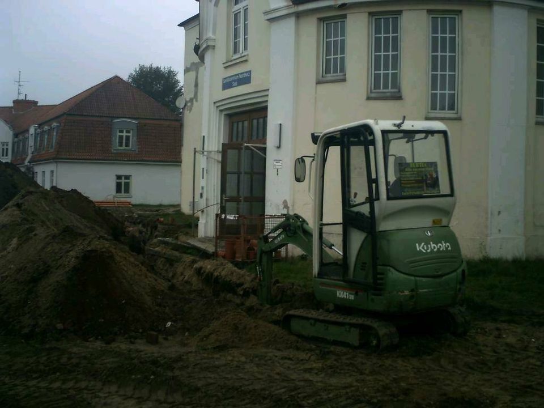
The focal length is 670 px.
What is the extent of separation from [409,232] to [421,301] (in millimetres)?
761

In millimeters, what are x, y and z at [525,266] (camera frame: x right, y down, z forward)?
(4887, 1209, 12875)

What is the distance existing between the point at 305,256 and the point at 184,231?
5.75m

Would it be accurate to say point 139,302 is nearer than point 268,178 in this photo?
Yes

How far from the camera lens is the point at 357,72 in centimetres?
1398

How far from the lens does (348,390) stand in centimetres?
595

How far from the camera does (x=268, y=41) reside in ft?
51.0

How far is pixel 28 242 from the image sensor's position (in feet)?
36.0

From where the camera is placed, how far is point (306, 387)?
19.8ft

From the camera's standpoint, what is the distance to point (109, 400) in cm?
583

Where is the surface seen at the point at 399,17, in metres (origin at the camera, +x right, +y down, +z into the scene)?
(2.64, -3.86, 13.82)

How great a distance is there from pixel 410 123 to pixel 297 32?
7683 millimetres

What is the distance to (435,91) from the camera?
13.8 meters

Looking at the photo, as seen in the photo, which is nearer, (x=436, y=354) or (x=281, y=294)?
(x=436, y=354)

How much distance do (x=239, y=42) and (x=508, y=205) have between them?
7.74 m

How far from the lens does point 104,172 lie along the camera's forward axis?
43.2 metres

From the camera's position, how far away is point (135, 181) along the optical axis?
43938mm

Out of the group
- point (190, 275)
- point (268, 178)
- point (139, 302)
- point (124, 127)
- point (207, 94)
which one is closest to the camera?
point (139, 302)

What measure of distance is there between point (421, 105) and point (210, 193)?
6.46 meters

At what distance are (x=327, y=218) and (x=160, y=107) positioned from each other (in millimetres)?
35012

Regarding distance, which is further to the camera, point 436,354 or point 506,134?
point 506,134

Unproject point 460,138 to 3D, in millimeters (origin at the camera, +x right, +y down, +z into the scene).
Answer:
(3858, -1340, 13648)

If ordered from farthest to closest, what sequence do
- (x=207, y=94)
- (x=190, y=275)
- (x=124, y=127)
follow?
(x=124, y=127) → (x=207, y=94) → (x=190, y=275)
